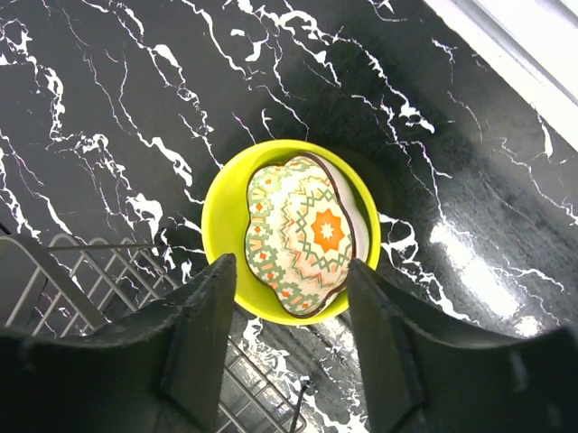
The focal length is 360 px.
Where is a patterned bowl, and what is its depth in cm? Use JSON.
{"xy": [303, 238], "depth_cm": 20.6}
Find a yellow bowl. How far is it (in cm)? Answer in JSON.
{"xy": [226, 211], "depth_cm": 23.3}
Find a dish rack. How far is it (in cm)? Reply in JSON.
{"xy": [51, 308], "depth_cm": 31.1}
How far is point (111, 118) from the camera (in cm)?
30.7
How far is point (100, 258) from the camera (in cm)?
33.6
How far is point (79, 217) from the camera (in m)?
0.337
